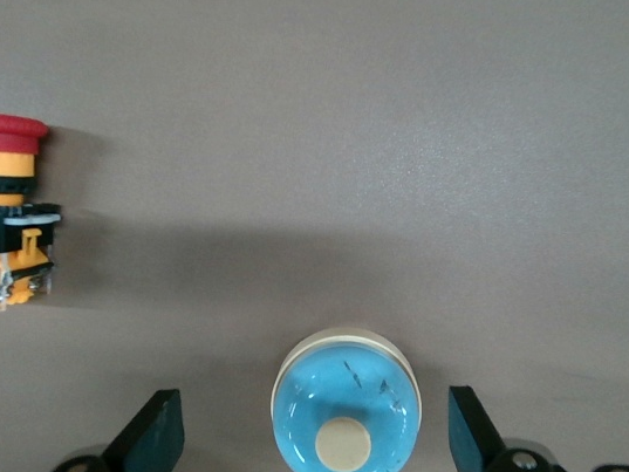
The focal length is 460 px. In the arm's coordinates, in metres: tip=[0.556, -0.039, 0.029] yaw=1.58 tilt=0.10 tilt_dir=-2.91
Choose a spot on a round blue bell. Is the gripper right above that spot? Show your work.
Round blue bell: at (347, 410)
Where the gripper would land: (315, 394)
Gap right in the image ≈ 0.012 m
Gap up in the image ≈ -0.006 m
Image right, in the arm's axes = (cos(yaw), sin(yaw)) = (cos(1.58), sin(1.58)) = (-0.009, 1.000)
Image up, in the arm's axes = (-sin(yaw), cos(yaw)) = (-1.000, -0.009)
Move = gap right × image right + gap up × image up = 0.012 × (-0.009, 1.000) + (-0.006) × (-1.000, -0.009) = (0.006, 0.012) m
New position = tip + move = (0.556, -0.039) + (0.006, 0.012) = (0.562, -0.027) m
Length of the move = √(0.006² + 0.012²) = 0.013 m
Lined up (within 0.02 m)? 0.013 < 0.02, so yes
